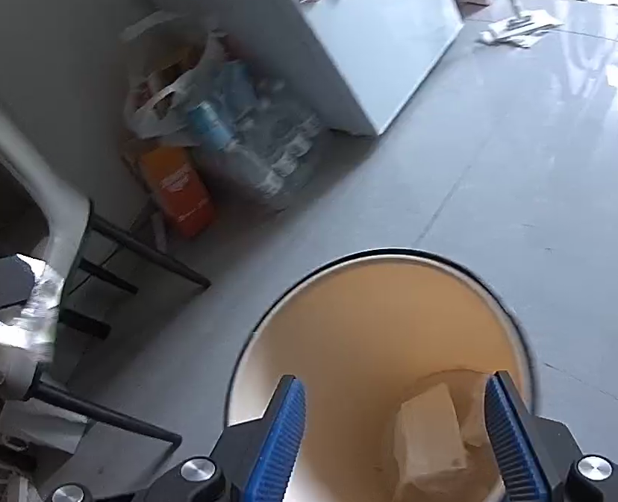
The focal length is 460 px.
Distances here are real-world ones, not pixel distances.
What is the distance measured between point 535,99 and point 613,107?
17.6 cm

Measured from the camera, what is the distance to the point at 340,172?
1.044 meters

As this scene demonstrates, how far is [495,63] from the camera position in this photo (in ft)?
3.218

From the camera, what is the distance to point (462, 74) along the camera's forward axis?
1.015 meters

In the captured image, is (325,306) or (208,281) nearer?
(325,306)

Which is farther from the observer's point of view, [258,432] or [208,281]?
[208,281]

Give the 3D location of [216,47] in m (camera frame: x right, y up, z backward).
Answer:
(-0.225, 0.458, -0.959)

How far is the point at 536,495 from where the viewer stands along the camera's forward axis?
64 millimetres

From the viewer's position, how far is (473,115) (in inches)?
36.64

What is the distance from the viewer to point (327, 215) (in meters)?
0.992

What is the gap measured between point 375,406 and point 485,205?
0.478 m

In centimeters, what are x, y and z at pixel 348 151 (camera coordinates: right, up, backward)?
(9.0, 23.4, -106.5)

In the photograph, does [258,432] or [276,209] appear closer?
[258,432]

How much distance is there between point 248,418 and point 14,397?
0.557m

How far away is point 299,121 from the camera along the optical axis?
41.23 inches

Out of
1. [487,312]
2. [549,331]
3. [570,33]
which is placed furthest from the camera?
[570,33]

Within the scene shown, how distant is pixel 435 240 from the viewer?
822 millimetres

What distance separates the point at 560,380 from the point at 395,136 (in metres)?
0.653

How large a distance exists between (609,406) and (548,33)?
0.915m

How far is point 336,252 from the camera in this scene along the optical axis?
926mm

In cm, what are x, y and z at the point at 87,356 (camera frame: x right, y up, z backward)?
(-67.7, -30.3, -124.3)

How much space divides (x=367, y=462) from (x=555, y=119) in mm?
754

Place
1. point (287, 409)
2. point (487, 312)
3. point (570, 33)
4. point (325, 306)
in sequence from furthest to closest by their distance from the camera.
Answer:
1. point (570, 33)
2. point (325, 306)
3. point (487, 312)
4. point (287, 409)
